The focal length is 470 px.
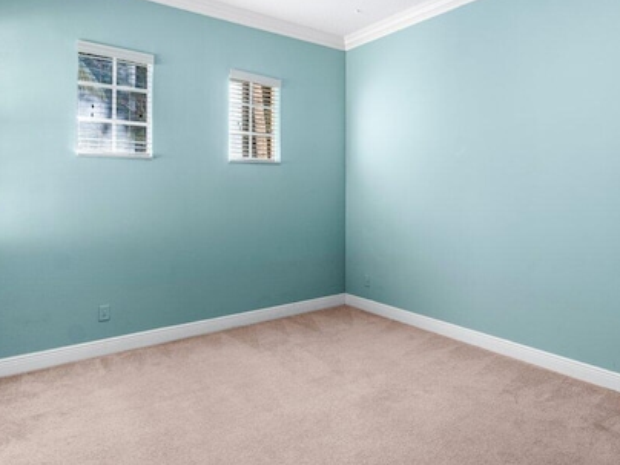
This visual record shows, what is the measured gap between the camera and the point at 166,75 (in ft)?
12.8

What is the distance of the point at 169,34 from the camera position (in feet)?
12.8

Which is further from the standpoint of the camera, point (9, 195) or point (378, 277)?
point (378, 277)

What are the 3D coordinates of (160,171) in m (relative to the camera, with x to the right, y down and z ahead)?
(-1.18, -0.50, 3.94)

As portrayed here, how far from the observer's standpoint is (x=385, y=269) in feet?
15.0

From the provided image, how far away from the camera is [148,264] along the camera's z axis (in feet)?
13.0

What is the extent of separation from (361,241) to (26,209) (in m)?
2.81

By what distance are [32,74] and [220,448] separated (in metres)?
2.73

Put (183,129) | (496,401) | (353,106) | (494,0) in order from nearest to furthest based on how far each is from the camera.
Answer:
(496,401) < (494,0) < (183,129) < (353,106)

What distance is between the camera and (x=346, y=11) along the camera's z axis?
13.5 feet

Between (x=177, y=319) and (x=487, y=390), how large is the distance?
2.52 meters

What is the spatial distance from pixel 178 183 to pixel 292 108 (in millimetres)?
1326

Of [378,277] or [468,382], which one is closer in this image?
[468,382]

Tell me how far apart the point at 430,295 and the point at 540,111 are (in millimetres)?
1821

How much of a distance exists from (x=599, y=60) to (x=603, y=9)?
12.4 inches

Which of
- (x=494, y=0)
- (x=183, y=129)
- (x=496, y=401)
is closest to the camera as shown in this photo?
(x=496, y=401)

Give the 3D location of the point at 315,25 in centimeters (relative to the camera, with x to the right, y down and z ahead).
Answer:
(6, -204, 452)

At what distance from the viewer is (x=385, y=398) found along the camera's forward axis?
9.37 feet

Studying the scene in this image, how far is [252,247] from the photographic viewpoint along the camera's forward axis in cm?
446

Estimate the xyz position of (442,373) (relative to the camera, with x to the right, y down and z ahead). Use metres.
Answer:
(0.91, 0.95, 3.18)

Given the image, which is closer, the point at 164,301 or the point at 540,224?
the point at 540,224

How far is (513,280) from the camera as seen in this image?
3362mm

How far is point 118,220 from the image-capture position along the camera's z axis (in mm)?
3805
